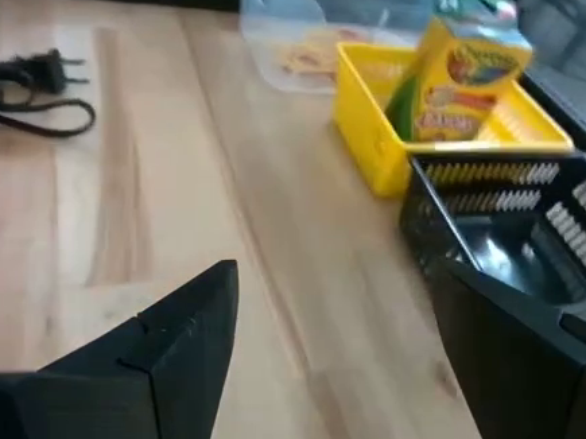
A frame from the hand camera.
The yellow bin at (376, 117) or the crayon box at (466, 69): which one is nearer the fingertips? Answer in a sentence. -> Between the yellow bin at (376, 117) and the crayon box at (466, 69), my fingertips are closest to the yellow bin.
